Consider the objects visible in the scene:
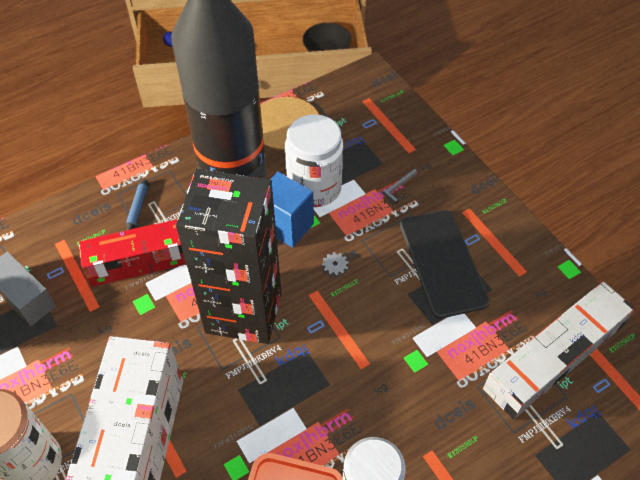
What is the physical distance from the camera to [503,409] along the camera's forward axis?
83.2 centimetres

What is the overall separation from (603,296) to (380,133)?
36.8cm

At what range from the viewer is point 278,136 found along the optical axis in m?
1.048

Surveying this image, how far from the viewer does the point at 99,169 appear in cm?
221.5

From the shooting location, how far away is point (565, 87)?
2394 mm

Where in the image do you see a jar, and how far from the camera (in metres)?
(316, 157), 0.902 metres

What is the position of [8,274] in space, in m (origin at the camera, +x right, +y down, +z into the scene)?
(-0.356, 0.039, 0.883)

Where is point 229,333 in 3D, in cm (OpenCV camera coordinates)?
(-10.2, 10.6, 87.3)

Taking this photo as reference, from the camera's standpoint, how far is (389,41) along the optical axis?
2.512 meters

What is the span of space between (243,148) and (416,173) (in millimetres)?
237

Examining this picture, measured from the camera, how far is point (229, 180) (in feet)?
2.409

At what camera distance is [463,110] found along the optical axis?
2340 millimetres

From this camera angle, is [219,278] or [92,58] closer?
[219,278]

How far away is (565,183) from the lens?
218.2 centimetres

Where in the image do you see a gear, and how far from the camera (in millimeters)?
(331, 266), 924 millimeters

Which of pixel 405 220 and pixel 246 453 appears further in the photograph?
pixel 405 220

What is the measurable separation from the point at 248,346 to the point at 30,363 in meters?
0.244

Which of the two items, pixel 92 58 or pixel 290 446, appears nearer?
pixel 290 446

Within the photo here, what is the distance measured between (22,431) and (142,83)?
1478mm
